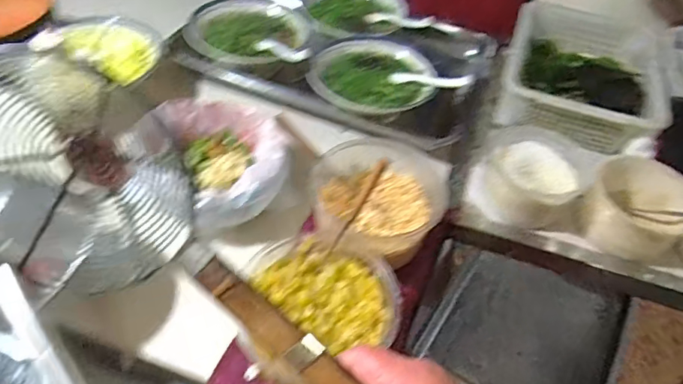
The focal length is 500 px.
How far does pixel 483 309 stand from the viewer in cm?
108.7

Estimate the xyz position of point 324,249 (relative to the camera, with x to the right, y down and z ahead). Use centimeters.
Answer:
(-1.8, 6.2, 54.1)

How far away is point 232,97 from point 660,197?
0.638m

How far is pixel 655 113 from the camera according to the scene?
77.9 centimetres

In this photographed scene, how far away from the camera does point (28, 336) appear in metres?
0.421

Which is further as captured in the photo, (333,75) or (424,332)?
(424,332)

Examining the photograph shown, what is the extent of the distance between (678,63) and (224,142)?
77.6 centimetres

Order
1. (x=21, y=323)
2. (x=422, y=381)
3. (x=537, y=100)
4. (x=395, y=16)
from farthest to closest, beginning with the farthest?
(x=395, y=16), (x=537, y=100), (x=21, y=323), (x=422, y=381)

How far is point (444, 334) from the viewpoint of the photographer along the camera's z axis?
1.058 metres

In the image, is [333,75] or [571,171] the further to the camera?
[333,75]

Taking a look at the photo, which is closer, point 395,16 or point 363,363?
point 363,363

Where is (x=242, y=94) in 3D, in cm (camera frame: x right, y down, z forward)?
(-15.7, -15.6, 79.5)

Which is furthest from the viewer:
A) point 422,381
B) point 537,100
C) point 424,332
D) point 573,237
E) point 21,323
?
point 424,332

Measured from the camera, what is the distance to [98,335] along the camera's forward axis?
52.9 cm

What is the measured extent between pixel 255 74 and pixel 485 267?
671 mm

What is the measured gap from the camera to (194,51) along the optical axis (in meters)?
0.801

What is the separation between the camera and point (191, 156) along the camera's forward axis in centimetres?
66.6

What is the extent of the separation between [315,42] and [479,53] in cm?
30.8

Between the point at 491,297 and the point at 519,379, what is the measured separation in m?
0.178

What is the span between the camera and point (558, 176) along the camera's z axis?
694mm

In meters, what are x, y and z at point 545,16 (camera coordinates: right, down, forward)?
(0.427, -0.369, 1.048)

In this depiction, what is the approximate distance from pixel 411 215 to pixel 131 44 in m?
0.509

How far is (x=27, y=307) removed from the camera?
1.421 feet
